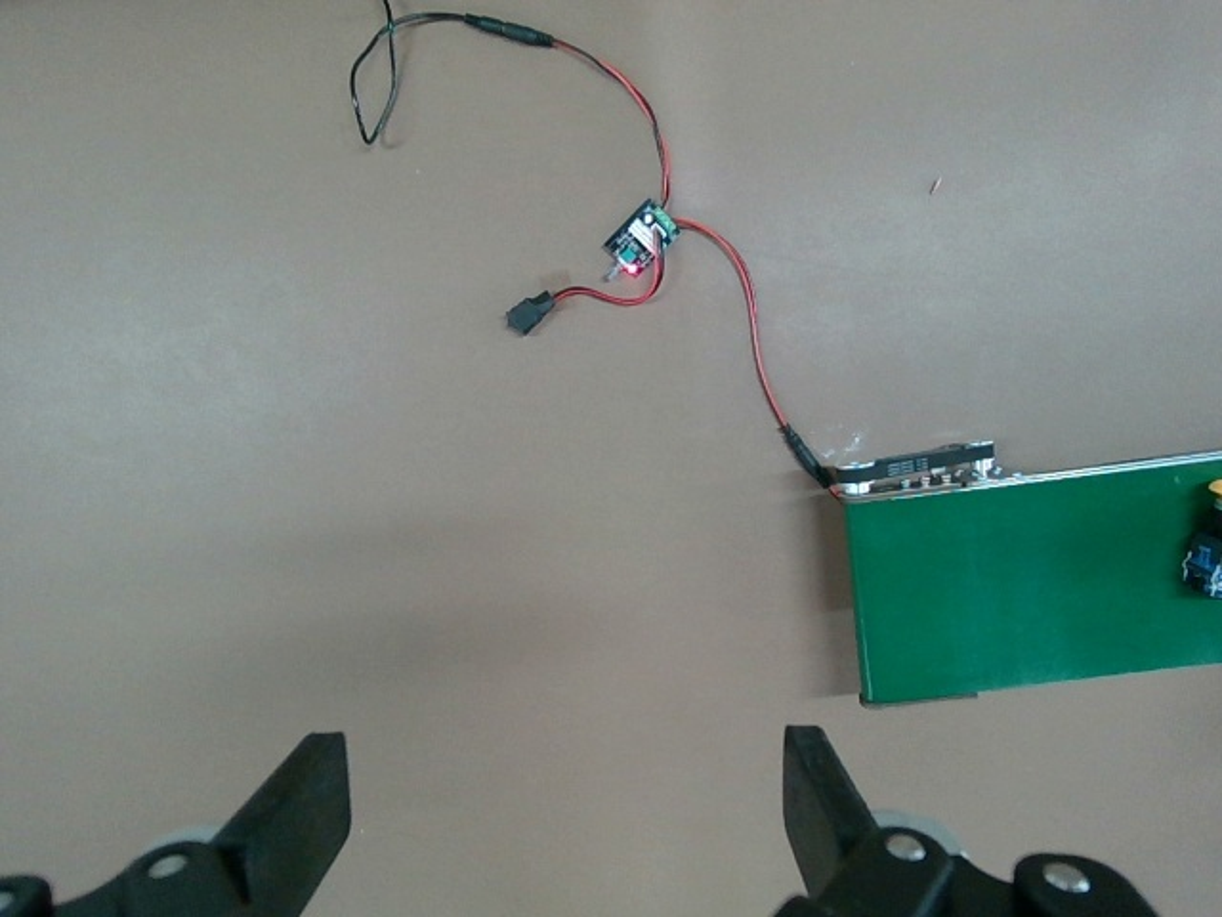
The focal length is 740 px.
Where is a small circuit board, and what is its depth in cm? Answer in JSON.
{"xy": [646, 234], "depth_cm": 55.5}
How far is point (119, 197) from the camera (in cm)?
57.1
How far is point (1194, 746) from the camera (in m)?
0.602
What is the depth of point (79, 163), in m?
0.568
